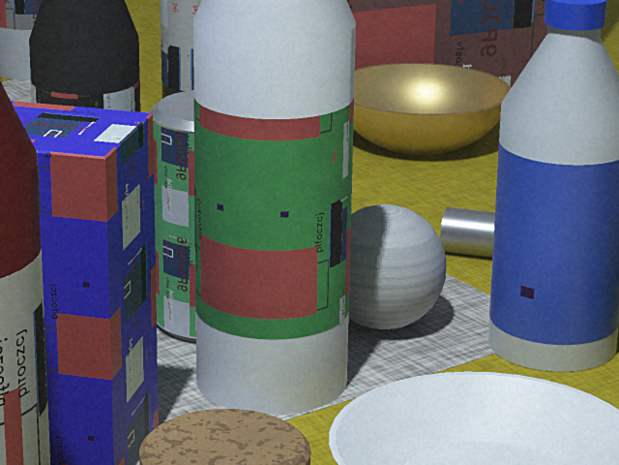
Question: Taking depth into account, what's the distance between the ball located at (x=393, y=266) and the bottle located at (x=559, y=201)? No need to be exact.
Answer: 4 inches

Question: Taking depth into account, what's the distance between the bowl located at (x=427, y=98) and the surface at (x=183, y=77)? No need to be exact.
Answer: 7 inches

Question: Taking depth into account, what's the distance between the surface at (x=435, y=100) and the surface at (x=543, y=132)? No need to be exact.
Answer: 17 inches

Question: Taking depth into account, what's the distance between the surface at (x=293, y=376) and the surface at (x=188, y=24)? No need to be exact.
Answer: 19 inches

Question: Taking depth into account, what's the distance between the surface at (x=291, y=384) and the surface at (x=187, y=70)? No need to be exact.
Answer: 19 inches

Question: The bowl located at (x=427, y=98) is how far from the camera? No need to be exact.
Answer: 51 inches

